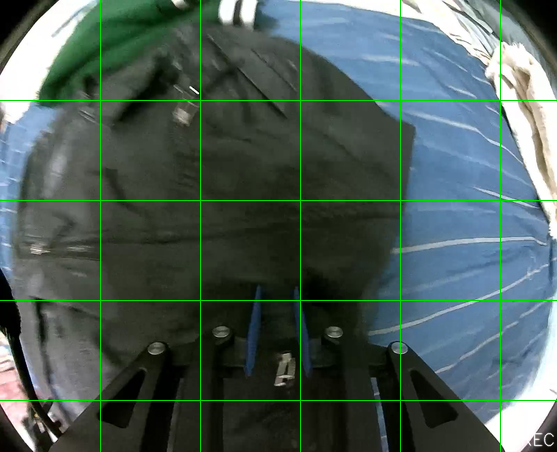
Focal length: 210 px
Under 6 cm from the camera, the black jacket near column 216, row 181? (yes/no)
no
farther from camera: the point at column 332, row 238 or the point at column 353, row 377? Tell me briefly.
The point at column 332, row 238 is further away.
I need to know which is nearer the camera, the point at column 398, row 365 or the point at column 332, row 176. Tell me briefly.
The point at column 398, row 365 is in front.
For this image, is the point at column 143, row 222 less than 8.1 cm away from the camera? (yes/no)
no
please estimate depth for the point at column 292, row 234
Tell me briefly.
About 12.0 cm.
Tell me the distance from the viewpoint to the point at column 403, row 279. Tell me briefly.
Approximately 13.6 cm.
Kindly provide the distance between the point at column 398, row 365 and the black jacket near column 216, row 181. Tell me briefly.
~12.6 cm
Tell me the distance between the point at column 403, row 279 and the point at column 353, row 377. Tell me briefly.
Straight line: 11.2 cm.
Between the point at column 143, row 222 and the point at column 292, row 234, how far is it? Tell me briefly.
It comes to 9.5 cm.
